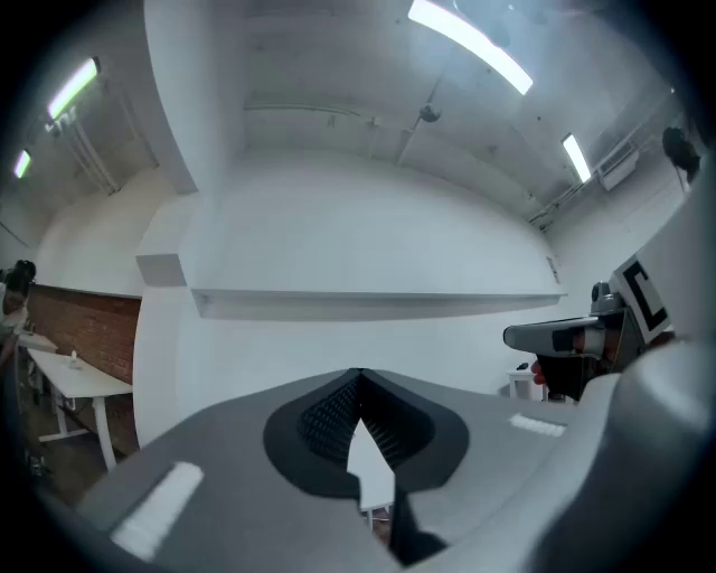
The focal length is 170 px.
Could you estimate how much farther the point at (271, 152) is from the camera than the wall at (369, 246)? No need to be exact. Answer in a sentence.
I'd say 8 inches.
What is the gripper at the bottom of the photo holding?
The gripper doesn't appear to be holding anything.
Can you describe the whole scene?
This is a wide, fisheye view of a large room with pale walls and bright strip lights on the ceiling. A gripper with grey and black fingers fills the lower part of the view, and another gripper-like device is on the right. On the left there is a person at the edge, near a table and a brick section of wall.
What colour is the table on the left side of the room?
The table on the left is white.
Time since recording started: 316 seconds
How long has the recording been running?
The recording has been running for 316 seconds.
